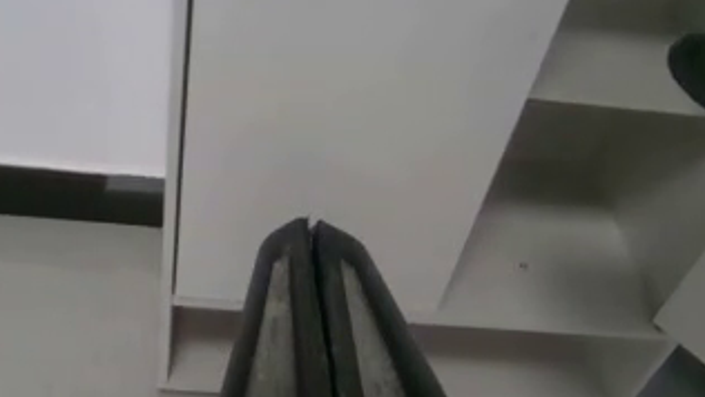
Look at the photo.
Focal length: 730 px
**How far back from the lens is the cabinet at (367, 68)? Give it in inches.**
23

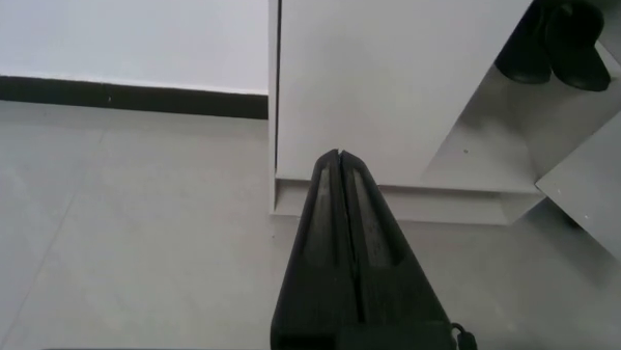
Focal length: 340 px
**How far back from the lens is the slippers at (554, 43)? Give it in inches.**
20

